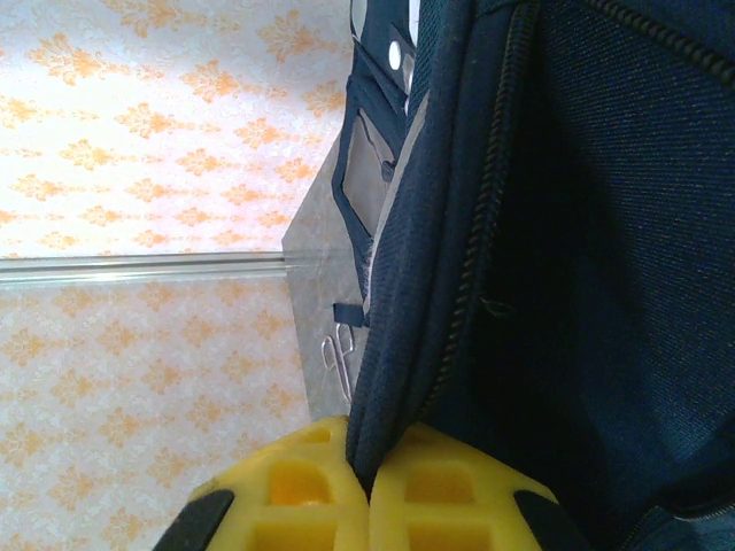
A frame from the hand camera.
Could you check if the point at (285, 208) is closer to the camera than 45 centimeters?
no
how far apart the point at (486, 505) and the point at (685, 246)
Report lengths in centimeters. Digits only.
6.0
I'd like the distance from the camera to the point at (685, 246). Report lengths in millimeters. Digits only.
82
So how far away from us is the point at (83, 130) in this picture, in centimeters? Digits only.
48.1
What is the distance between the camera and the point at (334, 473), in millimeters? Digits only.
69
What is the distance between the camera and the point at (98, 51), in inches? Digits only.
15.6
